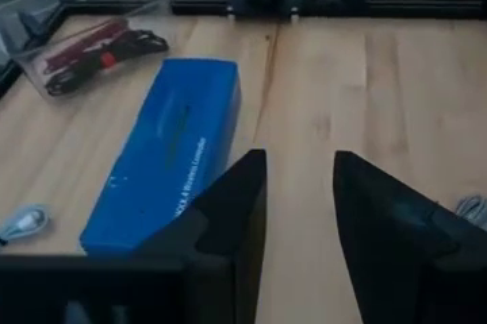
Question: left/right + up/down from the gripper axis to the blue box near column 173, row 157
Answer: left: 7.3 cm; down: 8.3 cm

